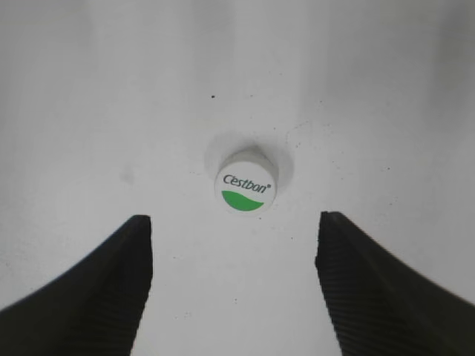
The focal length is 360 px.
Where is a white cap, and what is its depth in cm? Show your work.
Position in the image: (246, 179)
Edge pixels: (246, 150), (246, 215)
Span in the image = 215 - 150 = 65 px
Real span: about 3.3 cm
Depth = focal length * real span / span in the image = 360 * 3.3 / 65 = 18.3 cm
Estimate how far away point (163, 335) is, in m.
0.230
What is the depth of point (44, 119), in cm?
19.3
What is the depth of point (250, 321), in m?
0.217
